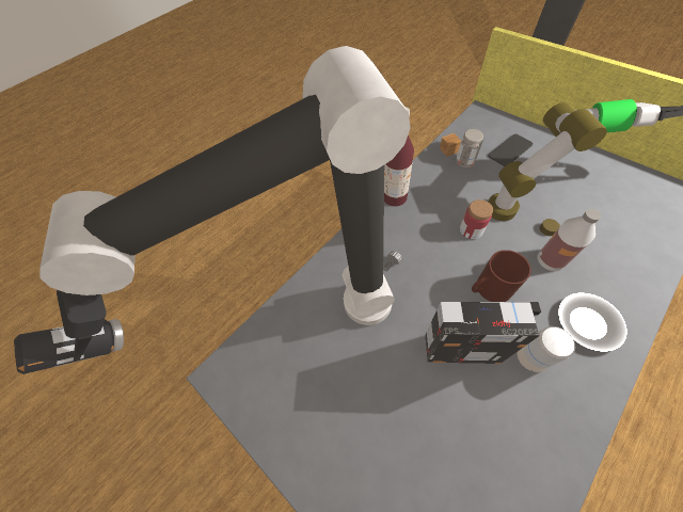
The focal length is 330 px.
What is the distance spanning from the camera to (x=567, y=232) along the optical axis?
0.753 m

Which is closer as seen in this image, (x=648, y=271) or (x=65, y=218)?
(x=65, y=218)

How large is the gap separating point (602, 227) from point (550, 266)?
0.227 metres

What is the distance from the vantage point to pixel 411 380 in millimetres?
742

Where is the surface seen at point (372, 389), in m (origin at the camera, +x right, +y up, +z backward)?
(0.071, -0.301, -0.737)

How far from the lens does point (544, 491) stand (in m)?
0.622

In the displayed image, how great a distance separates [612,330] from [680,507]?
118.4cm

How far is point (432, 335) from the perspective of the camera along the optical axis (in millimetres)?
697

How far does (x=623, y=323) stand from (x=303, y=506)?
31.60 inches

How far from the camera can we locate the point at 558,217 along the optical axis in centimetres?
94.3

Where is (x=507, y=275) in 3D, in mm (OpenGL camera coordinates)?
(427, -51, -845)

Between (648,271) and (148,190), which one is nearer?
(148,190)

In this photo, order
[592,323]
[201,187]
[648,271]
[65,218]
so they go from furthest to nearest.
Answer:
[648,271]
[592,323]
[65,218]
[201,187]

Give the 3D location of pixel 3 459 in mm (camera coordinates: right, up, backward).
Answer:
(-1584, -954, -1539)

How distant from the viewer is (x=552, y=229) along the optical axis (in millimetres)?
897

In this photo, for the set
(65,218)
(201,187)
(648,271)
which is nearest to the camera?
(201,187)

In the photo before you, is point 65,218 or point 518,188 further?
point 518,188

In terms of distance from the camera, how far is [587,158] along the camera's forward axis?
1.052 meters

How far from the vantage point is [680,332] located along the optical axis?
161.7cm

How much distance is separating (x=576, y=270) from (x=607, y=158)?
464 millimetres

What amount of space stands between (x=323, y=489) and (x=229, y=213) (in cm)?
189.0

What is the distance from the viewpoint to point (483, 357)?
708 mm

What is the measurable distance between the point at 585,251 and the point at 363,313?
63.3cm
